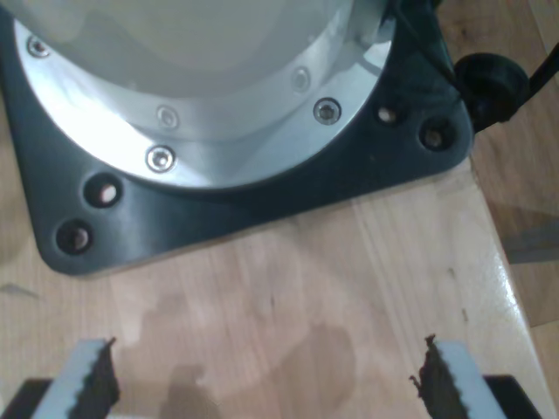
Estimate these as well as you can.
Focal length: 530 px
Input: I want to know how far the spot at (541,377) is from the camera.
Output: 17.2cm
